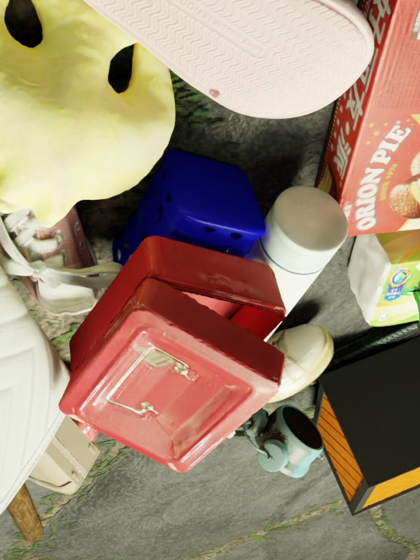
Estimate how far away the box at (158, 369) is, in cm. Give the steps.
Endpoints: (231, 254), (132, 449)
Real size ≈ 17.4 cm
Size in the image = sqrt((231 - 132)^2 + (449 - 254)^2) = 219 px
Focal length ≈ 710 px
Depth = focal length * real size / size in the image = 710 * 17.4 / 219 = 56.4 cm
